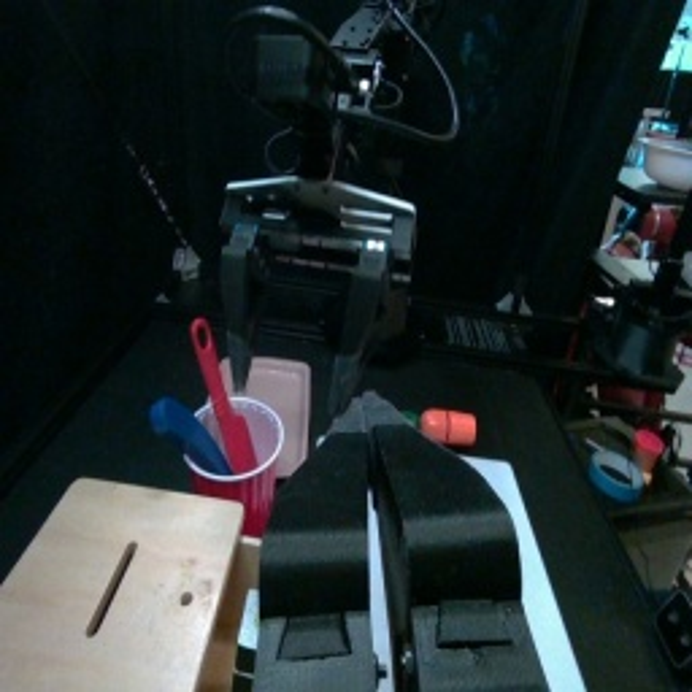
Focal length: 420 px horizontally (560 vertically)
**Between the spot at pixel (77, 344) and the spot at pixel (66, 633), which is at greater depth?**
The spot at pixel (77, 344) is the more distant one.

**Please compute the straight-line distance between the spot at pixel (174, 163) and the pink tray seen at (282, 393).**
I'd say 48.4 cm.

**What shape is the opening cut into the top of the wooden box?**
It is a long, narrow slot with rounded ends.

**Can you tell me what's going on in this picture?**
A black gripper reaches over a dark table holding a wooden box, a cup of utensils, a pale pink tray and a small orange object, with another robot arm facing it from behind.

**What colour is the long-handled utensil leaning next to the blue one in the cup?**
The long-handled utensil is red.

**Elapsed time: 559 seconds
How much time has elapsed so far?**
559 seconds

**what's the real distance the spot at pixel (601, 406) to the spot at pixel (493, 344)**
It's about 40.3 cm.

